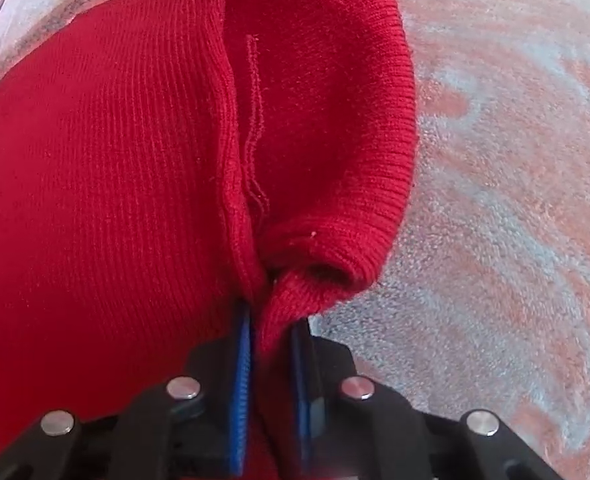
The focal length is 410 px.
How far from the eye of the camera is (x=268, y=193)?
0.129m

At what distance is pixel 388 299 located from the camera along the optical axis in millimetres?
120

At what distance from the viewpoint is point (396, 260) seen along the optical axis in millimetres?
121

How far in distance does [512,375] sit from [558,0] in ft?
0.424

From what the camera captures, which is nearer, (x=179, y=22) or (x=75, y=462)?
(x=75, y=462)

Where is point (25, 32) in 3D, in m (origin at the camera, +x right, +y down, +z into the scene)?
(-0.227, -0.172, 0.254)

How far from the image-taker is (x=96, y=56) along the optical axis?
17.7 centimetres

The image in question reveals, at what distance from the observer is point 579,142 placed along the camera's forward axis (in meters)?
0.101

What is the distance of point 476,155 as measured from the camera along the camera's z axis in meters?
0.114

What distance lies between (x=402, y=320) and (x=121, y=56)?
0.167 m

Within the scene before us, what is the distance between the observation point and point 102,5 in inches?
7.72

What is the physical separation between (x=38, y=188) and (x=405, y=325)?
0.177 m

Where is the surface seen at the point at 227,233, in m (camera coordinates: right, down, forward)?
(-0.021, -0.002, 0.125)

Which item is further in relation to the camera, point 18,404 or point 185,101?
point 18,404

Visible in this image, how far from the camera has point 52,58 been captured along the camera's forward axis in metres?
0.197

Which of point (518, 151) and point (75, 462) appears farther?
point (518, 151)

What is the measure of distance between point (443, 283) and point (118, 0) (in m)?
0.224
